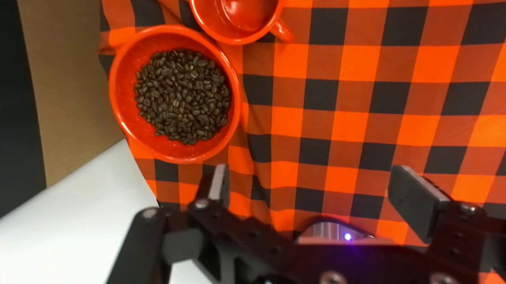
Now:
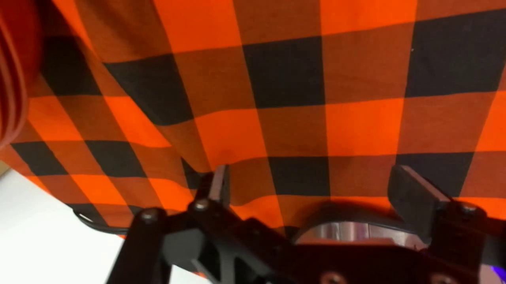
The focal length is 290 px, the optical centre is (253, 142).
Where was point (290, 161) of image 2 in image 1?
[307, 190]
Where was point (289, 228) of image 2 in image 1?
[296, 232]
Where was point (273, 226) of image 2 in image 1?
[285, 229]
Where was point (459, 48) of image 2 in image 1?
[377, 155]
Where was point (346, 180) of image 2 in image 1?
[331, 204]
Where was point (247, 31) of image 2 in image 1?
[304, 133]
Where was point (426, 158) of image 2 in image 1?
[365, 197]
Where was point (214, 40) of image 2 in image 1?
[290, 134]
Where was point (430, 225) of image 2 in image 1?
on the gripper
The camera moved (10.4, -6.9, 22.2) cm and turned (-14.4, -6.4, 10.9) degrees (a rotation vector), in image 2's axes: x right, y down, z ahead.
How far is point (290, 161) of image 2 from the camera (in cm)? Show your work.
Same point in image 1: (307, 190)
Lens distortion: small
Corrected for the turn = (307, 190) rotated by (14.4, 6.4, -10.9) degrees = (342, 103)
Disparity in y = 103 - 161 = -58 px
Pixels from centre = 103 - 142 = -39 px
Depth = (focal length · move down - pixels from centre · move ahead) / disparity = (290 · (-6.9) - (-39) · 22.2) / (-58) = (-2001 - (-865.8)) / (-58) = -1135.2 / (-58) = 19.6 cm
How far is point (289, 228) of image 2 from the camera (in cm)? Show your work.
Same point in image 1: (296, 232)
Lens distortion: small
Corrected for the turn = (296, 232) rotated by (14.4, 6.4, -10.9) degrees = (337, 145)
Disparity in y = 145 - 228 = -83 px
Pixels from centre = 145 - 142 = 3 px
Depth = (focal length · move down - pixels from centre · move ahead) / disparity = (290 · (-6.9) - 3 · 22.2) / (-83) = (-2001 - 66.6) / (-83) = -2067.6 / (-83) = 24.9 cm
